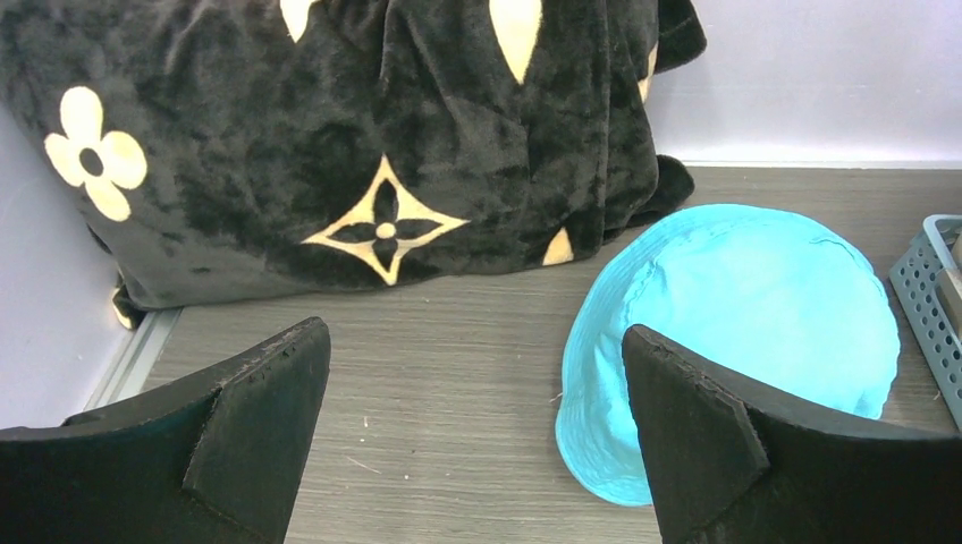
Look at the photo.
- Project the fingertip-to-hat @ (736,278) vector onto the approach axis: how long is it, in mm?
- Around 83 millimetres.
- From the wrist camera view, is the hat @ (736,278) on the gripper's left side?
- No.
